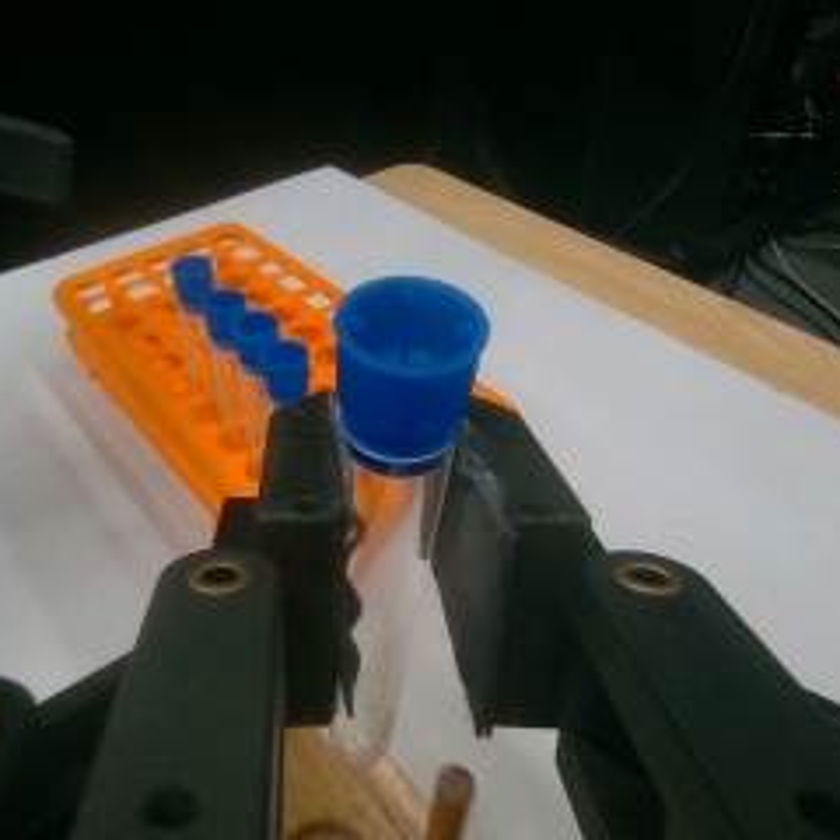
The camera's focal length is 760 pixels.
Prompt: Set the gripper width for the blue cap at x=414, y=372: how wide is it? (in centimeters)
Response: I'd estimate 1.3 cm.

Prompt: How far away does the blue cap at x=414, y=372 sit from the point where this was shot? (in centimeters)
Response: About 7.0 cm.

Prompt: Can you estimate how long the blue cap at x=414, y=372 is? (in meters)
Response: 0.021 m, roughly.

